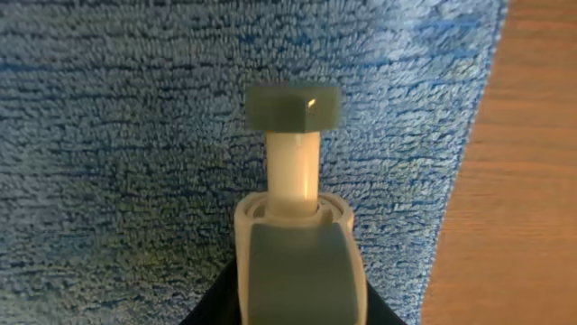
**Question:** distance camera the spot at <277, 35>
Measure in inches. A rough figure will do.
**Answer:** 3 inches

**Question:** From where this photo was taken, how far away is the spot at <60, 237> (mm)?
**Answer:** 92 millimeters

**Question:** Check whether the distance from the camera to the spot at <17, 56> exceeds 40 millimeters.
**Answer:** yes

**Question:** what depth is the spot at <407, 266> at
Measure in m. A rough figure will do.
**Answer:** 0.11 meters

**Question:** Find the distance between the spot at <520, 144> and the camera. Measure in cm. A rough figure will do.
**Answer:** 10 centimeters

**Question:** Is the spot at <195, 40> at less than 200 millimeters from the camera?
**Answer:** yes

